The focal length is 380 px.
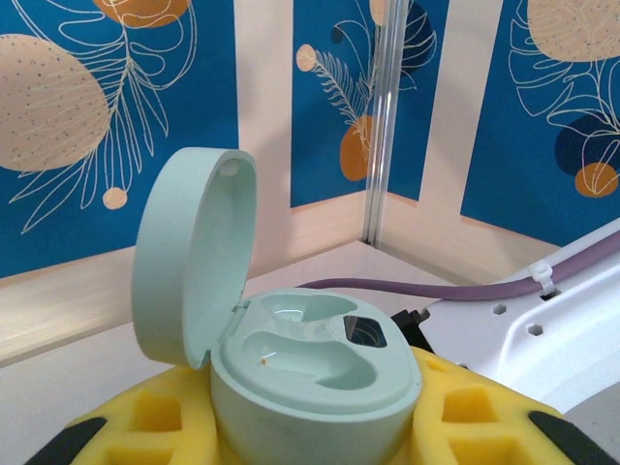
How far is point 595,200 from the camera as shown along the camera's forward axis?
652mm

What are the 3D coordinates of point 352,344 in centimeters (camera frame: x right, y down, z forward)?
(0.8, 2.1, 7.2)

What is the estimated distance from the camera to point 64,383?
1.712 feet

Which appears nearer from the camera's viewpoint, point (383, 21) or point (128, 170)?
point (128, 170)

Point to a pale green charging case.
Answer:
[310,378]

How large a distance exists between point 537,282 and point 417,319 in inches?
2.32

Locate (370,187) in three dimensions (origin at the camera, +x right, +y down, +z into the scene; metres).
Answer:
(0.157, -0.117, 1.001)

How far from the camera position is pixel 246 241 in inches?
3.98

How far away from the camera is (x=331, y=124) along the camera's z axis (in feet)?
2.79

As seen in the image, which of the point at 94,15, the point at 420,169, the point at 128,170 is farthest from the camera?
the point at 420,169

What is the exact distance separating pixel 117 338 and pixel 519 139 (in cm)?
80.2

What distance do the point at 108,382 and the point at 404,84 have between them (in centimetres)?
82.8

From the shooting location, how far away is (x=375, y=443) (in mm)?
60

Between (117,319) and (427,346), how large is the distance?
629 mm

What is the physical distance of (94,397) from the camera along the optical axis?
0.50 meters

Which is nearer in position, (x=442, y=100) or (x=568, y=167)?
(x=568, y=167)

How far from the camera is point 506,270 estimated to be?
2.631 feet

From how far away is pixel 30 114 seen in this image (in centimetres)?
49.8
